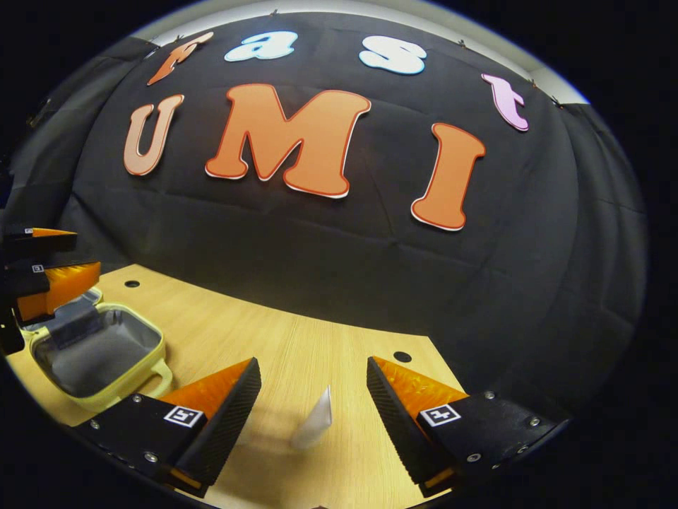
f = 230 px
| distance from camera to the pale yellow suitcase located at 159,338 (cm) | 28.9 |
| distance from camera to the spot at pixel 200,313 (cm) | 49.0 |
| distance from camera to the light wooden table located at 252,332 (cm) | 49.1 |
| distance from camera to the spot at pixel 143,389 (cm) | 19.5 |
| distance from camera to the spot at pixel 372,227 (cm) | 52.5 |
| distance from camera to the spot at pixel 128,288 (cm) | 45.0 |
